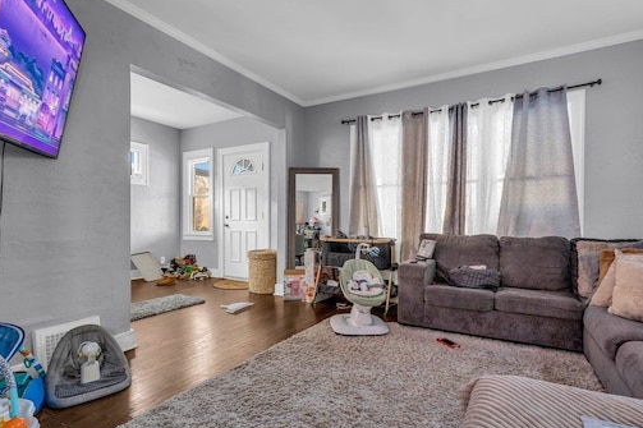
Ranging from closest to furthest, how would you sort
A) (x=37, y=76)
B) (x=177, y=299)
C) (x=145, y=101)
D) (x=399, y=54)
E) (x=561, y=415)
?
(x=561, y=415) < (x=37, y=76) < (x=399, y=54) < (x=177, y=299) < (x=145, y=101)

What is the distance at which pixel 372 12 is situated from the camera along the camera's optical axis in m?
2.66

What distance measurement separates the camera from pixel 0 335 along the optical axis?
1.52m

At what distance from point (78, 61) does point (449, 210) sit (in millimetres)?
3283

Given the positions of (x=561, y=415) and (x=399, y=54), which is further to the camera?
(x=399, y=54)

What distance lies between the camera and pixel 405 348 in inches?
96.9

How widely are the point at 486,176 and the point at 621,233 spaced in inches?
48.3

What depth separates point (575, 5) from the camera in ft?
8.17

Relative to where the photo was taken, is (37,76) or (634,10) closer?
(37,76)

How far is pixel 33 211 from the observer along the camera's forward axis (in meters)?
2.14

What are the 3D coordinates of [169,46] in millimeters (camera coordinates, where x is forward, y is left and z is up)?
(2924, 1260, 1394)

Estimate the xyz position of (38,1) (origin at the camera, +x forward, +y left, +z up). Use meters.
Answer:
(1.63, 1.28, 0.97)

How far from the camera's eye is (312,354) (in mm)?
2371

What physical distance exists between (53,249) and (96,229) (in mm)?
284

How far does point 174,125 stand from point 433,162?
14.5 feet

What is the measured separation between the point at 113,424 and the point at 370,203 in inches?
122

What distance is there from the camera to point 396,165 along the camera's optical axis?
3.95 m

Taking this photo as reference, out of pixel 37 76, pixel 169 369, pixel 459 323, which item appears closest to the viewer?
pixel 37 76

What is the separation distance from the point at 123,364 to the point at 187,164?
4.45 meters

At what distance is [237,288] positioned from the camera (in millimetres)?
4729

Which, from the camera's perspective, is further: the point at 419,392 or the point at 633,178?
the point at 633,178

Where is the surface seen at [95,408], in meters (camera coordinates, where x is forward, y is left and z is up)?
(1.79, 1.17, -1.01)

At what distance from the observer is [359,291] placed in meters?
2.93
